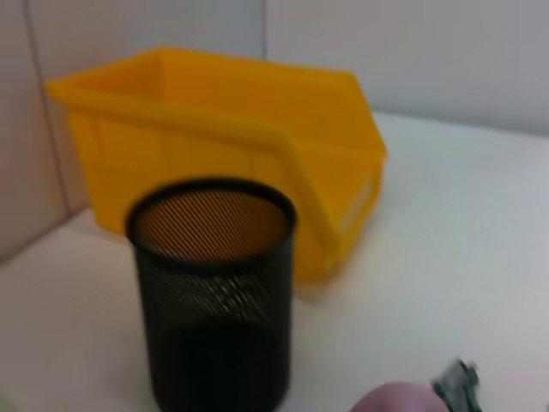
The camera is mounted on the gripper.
[request] From where this photo was taken, how far away is the pen holder at pixel <215, 293>, in metres? No need to be exact.
[reply] ~0.22 meters
[request] How far back from the lens is the surface at <376, 283>, in metres? No need to be exact.
[reply] ~0.38 meters
[request] Camera-wise, the surface at <106, 327> or the surface at <167, 42>, which is closer?
[reply] the surface at <106, 327>
[request] What's the range from the camera to the surface at <438, 200>, in metres? No need to be exact.
[reply] ~0.49 meters
[request] Let me know how far beyond the surface at <307, 344> the surface at <160, 13> sits along the viewing direction. [metres] No need to be exact.
[reply] ~0.18 meters
[request] From the camera, how far is the surface at <321, 170>, in metres? No need to be exact.
[reply] ~0.44 meters
